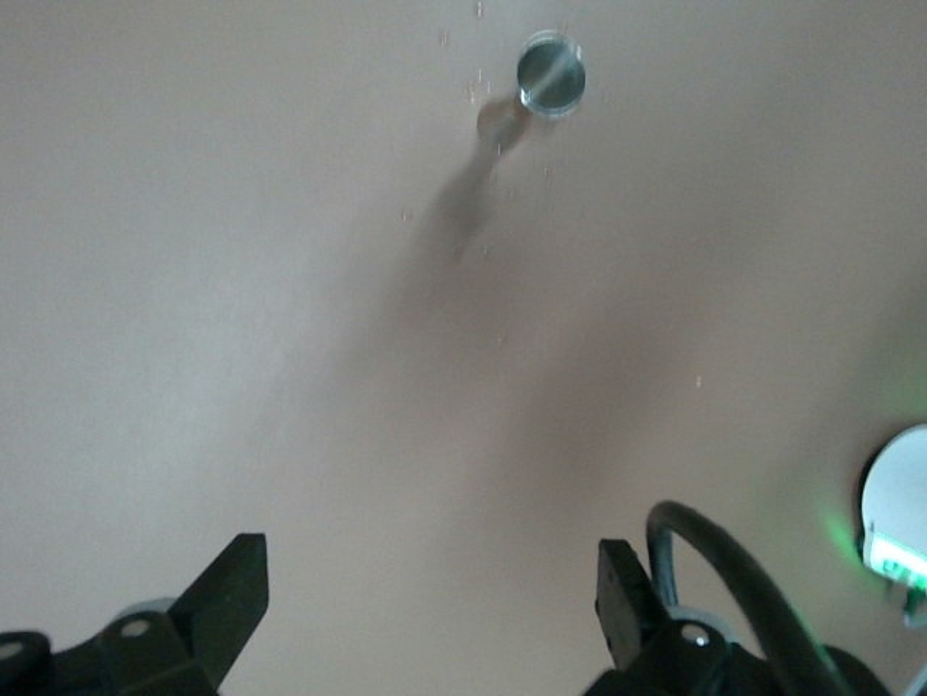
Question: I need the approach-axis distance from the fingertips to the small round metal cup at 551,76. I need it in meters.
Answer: Approximately 0.220 m.

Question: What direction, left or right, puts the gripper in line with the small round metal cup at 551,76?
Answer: Right.

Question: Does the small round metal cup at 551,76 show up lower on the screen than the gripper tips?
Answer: No.

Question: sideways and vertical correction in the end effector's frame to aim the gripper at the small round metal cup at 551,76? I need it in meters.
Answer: 0.064 m to the right, then 0.225 m up.

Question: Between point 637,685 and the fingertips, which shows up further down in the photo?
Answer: Point 637,685.

